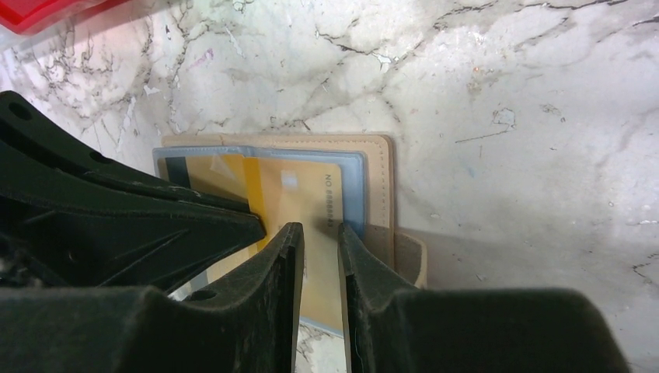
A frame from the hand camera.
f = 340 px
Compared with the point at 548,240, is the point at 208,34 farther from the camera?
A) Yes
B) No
A
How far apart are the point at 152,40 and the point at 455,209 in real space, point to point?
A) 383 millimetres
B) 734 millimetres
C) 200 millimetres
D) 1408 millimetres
C
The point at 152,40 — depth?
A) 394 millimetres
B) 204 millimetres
B
